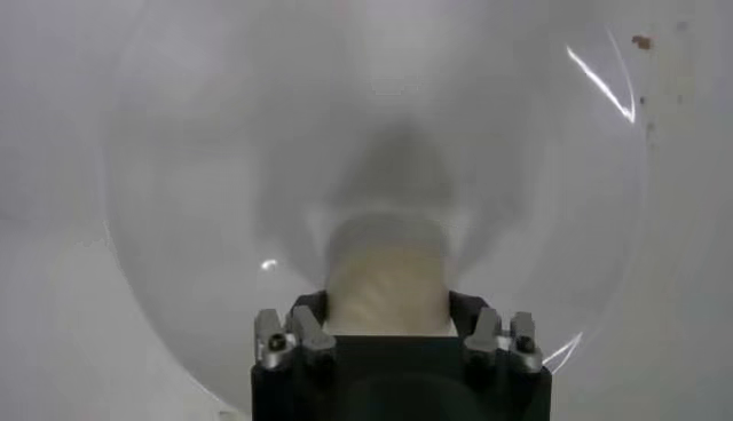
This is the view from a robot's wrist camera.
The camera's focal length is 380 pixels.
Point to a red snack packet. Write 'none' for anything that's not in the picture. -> none
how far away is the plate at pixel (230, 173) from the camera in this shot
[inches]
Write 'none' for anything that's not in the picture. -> Close to 8.9 inches.
